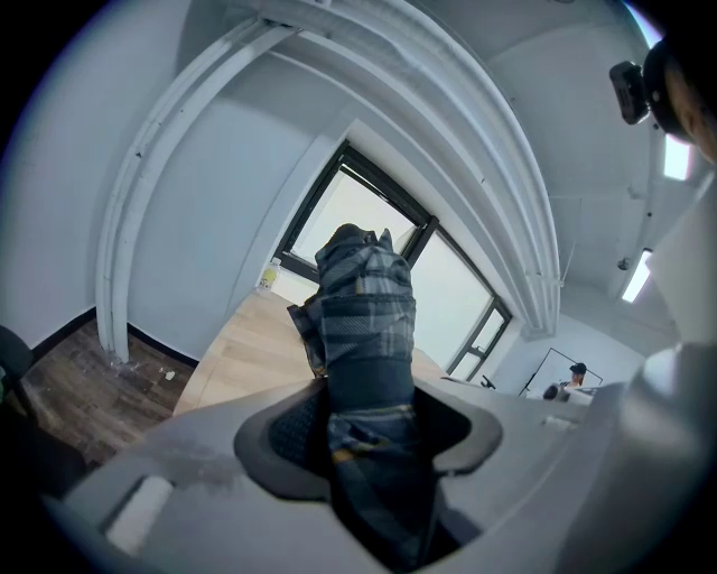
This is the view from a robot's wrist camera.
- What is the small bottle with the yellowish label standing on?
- The light wooden tabletop
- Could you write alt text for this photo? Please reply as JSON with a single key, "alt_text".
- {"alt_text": "Fisheye view of a bundle of dark plaid fabric in front of a dark-framed window in a white room with exposed pipes."}
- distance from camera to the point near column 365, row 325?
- 8.2 cm
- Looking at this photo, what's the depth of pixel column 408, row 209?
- 118.6 cm
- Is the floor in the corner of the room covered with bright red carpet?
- No, it's a dark wood-look floor.
